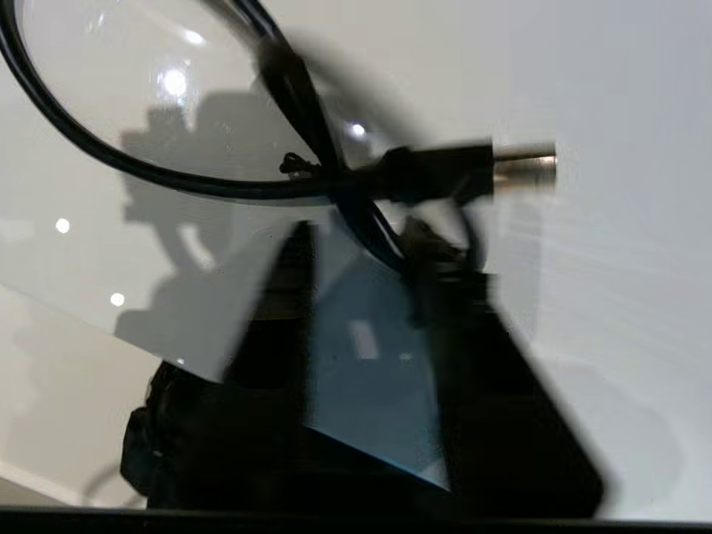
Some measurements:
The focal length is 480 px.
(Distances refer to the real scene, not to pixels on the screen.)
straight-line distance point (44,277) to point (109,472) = 20.3 centimetres.
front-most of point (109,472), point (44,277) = Point (44,277).
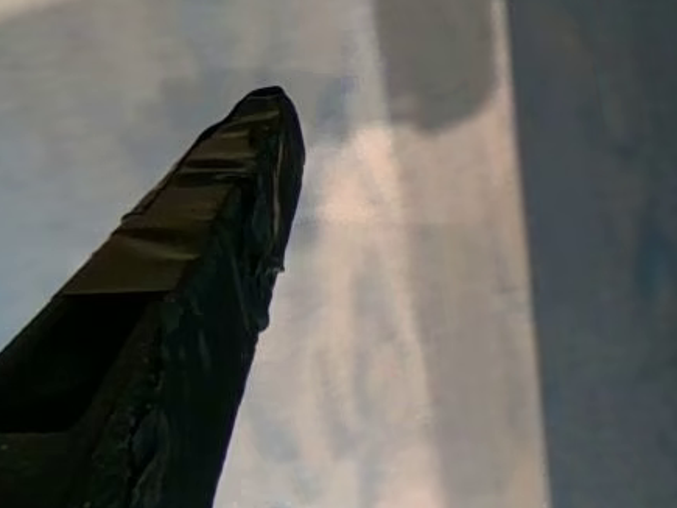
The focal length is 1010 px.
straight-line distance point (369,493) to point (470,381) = 6.7 centimetres.
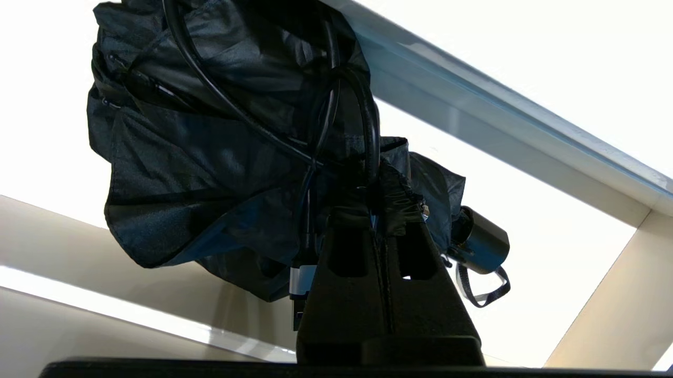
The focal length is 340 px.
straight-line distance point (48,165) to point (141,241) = 13.4 centimetres.
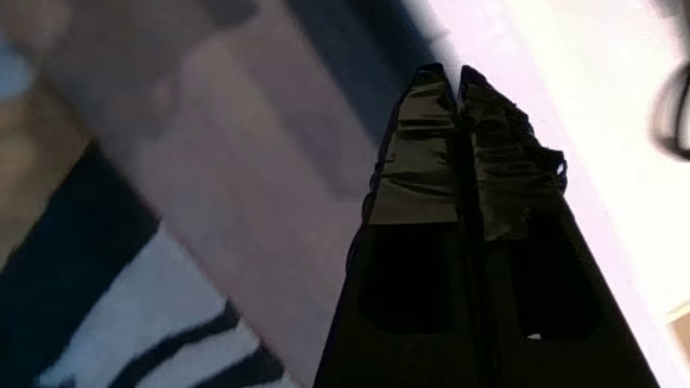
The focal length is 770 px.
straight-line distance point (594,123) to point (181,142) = 38.6 centimetres.
